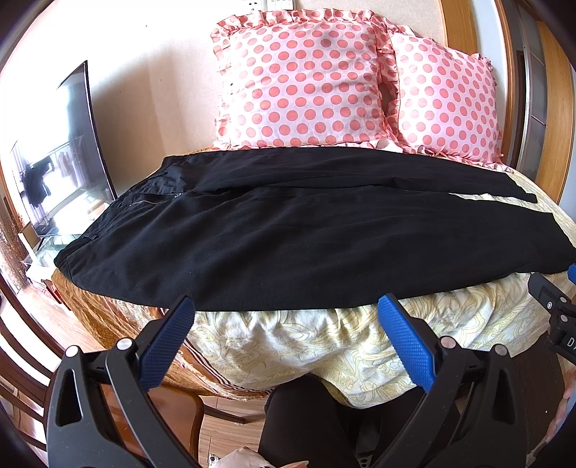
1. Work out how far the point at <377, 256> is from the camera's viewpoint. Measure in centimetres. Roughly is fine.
19
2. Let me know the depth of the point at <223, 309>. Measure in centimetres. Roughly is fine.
16
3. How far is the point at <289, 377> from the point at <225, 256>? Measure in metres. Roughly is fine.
0.17
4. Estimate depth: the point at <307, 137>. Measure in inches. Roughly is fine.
20
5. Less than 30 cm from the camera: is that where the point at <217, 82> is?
No.
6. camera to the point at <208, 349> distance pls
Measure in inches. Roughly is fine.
7
